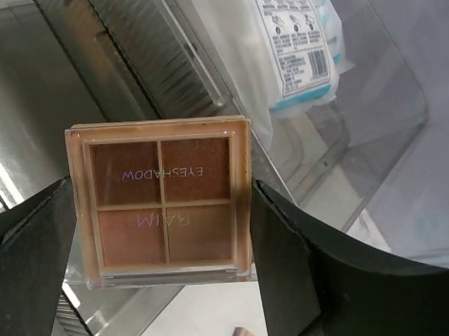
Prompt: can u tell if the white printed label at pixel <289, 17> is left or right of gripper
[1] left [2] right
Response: 2

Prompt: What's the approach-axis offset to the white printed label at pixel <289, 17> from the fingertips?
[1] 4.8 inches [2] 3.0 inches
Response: 2

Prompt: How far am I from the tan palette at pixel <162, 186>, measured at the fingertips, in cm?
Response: 0.7 centimetres.

